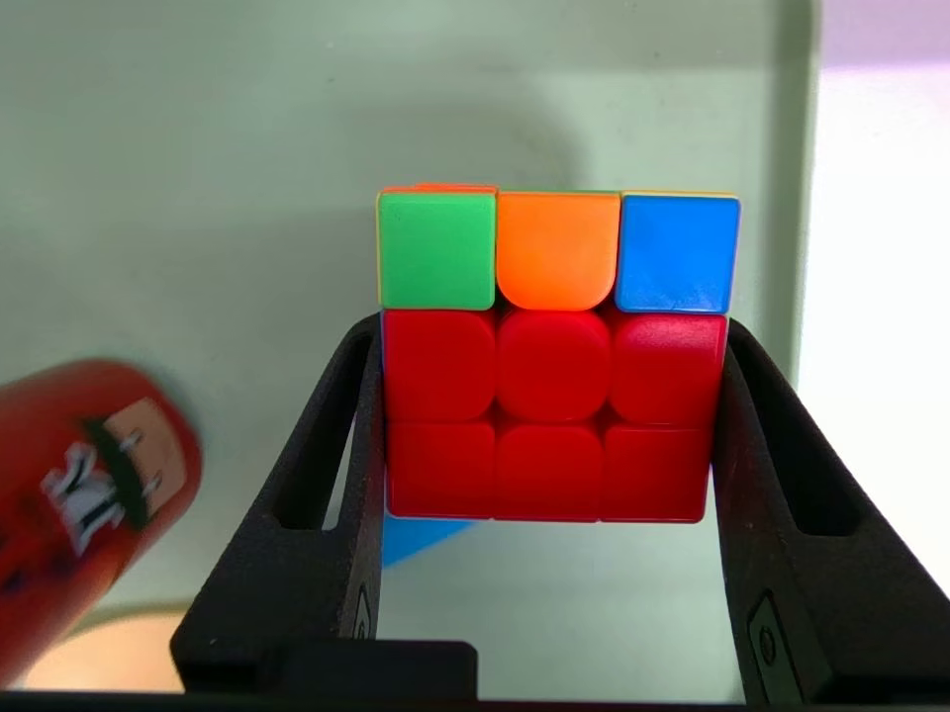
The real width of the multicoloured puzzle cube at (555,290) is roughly 5.9 cm.
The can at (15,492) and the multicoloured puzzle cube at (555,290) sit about 10.8 cm from each other.
